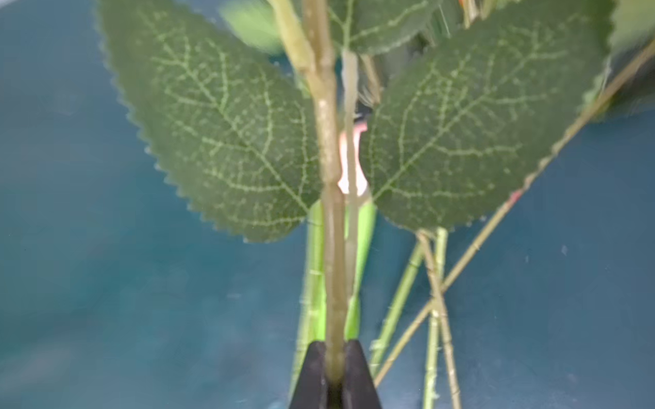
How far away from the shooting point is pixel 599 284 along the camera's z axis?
0.199 m

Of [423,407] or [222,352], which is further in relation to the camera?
[222,352]

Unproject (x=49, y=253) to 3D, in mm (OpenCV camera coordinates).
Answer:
(-232, 37, 292)

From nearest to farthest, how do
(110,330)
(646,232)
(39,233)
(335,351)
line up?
(335,351) < (646,232) < (110,330) < (39,233)

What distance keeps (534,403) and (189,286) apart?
0.743ft

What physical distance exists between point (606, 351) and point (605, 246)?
0.170 feet

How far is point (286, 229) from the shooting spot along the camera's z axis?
0.085 meters

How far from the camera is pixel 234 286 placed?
0.250 m

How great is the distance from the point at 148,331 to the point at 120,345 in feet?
0.086

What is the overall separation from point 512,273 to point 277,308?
5.83 inches

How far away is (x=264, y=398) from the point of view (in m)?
0.239

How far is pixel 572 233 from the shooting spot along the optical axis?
203 mm

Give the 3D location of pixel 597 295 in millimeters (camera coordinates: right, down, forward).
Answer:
(149, 46, 199)

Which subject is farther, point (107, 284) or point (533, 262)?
point (107, 284)

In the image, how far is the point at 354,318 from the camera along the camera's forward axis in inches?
8.84

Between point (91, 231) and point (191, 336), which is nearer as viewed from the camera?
point (191, 336)

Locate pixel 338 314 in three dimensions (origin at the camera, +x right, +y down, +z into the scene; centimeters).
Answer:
(0.3, 2.4, 8.4)

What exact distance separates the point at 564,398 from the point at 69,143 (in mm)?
396

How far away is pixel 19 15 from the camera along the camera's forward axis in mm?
327

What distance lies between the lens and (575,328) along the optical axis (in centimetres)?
20.1

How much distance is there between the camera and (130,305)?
0.269 m

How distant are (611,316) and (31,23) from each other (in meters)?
0.514

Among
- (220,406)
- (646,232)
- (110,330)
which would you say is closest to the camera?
(646,232)
